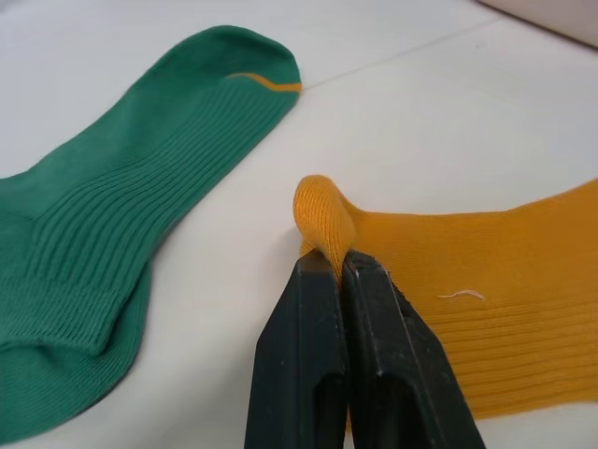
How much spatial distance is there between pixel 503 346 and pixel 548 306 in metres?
0.022

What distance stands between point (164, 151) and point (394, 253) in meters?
0.116

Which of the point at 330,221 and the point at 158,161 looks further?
the point at 158,161

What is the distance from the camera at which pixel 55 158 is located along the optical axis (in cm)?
16.5

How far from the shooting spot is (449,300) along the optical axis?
4.38 inches

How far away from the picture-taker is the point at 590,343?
0.339 feet

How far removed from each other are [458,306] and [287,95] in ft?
0.485

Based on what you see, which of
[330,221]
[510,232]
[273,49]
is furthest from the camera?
[273,49]

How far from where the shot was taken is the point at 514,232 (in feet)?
0.420

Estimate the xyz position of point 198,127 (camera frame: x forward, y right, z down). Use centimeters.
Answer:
(18.4, -5.0, -4.8)

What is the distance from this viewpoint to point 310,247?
0.099 m

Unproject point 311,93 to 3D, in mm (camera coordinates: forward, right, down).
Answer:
(221, 8, -78)

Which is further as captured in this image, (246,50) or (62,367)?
(246,50)

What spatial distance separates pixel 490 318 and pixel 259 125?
0.138 meters

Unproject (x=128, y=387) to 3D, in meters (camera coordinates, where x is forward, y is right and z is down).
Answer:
(0.115, -0.054, 0.052)

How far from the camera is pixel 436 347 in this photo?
6.4 centimetres

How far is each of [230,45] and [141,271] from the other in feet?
0.441

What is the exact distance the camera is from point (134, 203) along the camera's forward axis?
14.3cm

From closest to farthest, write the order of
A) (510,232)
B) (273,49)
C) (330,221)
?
(330,221), (510,232), (273,49)

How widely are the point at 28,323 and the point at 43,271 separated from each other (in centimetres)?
1.7

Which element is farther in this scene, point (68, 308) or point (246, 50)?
point (246, 50)

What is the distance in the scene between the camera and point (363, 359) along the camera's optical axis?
61 millimetres

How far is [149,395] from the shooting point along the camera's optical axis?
114mm
